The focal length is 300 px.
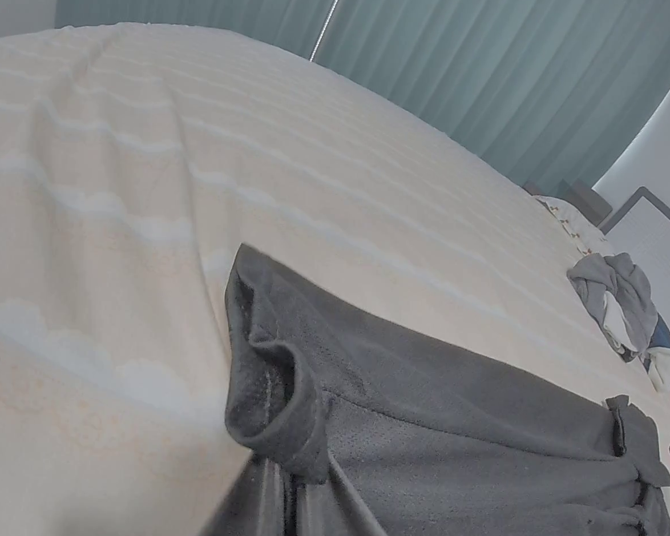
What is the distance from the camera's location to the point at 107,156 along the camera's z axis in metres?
0.15

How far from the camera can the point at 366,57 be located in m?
1.26

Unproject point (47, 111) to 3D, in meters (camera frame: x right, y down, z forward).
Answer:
(-0.215, -0.131, 0.150)

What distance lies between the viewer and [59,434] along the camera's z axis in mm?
58

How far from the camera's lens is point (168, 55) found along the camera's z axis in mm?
370

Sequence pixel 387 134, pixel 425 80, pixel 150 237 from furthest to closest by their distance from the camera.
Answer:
1. pixel 425 80
2. pixel 387 134
3. pixel 150 237

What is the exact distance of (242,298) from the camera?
0.13 metres

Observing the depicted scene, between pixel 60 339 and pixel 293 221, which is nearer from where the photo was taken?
pixel 60 339

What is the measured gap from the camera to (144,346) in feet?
0.30

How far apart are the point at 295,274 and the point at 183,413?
0.301ft

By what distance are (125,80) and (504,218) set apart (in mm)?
645

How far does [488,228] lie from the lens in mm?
426

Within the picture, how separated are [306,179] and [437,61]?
1436 millimetres

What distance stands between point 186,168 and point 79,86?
0.18m

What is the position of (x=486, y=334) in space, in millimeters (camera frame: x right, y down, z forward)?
(121, 50, 222)

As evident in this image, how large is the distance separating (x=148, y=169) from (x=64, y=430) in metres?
0.15

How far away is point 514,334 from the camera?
24.8 cm

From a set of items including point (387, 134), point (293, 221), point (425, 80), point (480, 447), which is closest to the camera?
point (480, 447)

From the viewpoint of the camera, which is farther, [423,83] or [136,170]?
[423,83]

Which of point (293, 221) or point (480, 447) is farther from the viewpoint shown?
point (293, 221)

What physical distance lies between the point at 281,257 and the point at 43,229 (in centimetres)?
12.4

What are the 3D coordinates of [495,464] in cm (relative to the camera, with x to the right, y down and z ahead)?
(9.8, 11.1, 14.3)

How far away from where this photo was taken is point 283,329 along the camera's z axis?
12.6cm
